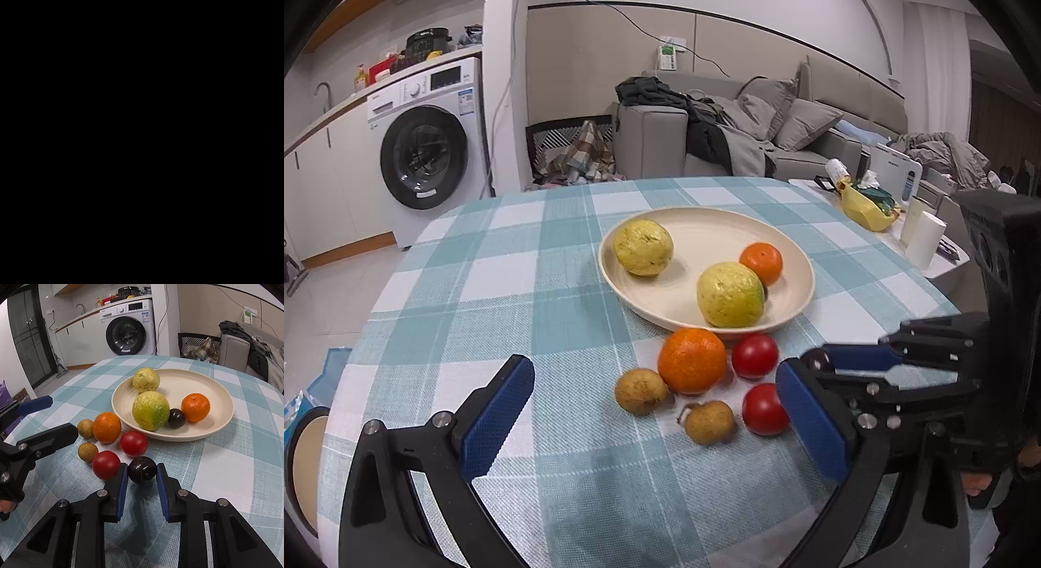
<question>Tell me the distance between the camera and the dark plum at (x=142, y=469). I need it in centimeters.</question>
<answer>11.0 centimetres</answer>
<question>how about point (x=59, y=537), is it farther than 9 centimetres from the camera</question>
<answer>no</answer>
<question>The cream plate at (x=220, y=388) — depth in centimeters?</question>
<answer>20.5 centimetres</answer>
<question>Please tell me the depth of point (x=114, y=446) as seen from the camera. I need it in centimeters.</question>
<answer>17.0 centimetres</answer>
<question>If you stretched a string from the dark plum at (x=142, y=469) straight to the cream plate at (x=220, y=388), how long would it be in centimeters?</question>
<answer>20.1 centimetres</answer>
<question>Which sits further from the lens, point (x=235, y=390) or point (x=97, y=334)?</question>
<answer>point (x=97, y=334)</answer>
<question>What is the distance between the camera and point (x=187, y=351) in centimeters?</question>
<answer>145.6 centimetres</answer>
